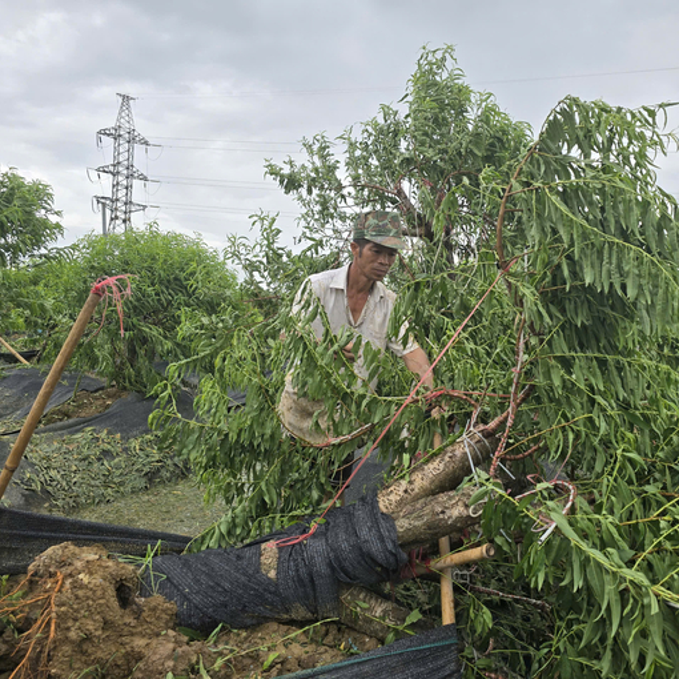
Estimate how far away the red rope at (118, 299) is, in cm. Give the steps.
Edge pixels: (132, 274), (120, 337)
Real span ≈ 21.5 cm
Span in the image = √((132 − 120)² + (337 − 274)²) = 64 px
Focal length ≈ 600 px
Distance = focal length × real span ÷ span in the image = 600 × 21.5 ÷ 64 = 201.6 cm
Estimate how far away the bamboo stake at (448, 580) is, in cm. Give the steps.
Edge pixels: (444, 536), (448, 624)
Real span ≈ 31.7 cm
Span in the image = √((448 − 444)² + (624 − 536)²) = 88 px
Distance = focal length × real span ÷ span in the image = 600 × 31.7 ÷ 88 = 216.1 cm
